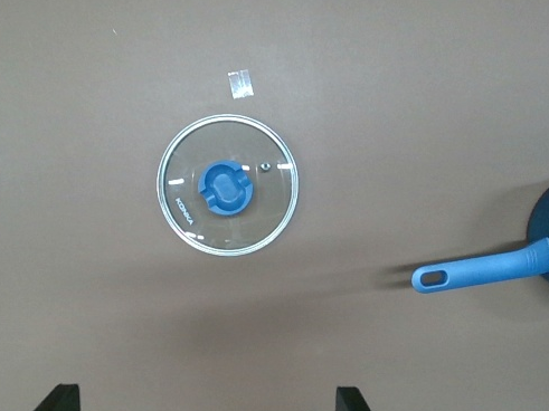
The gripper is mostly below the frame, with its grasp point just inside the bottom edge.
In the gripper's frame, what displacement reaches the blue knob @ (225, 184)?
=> left by 0.3 centimeters, up by 8.6 centimeters, forward by 32.5 centimeters
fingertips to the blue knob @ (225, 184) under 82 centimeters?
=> yes
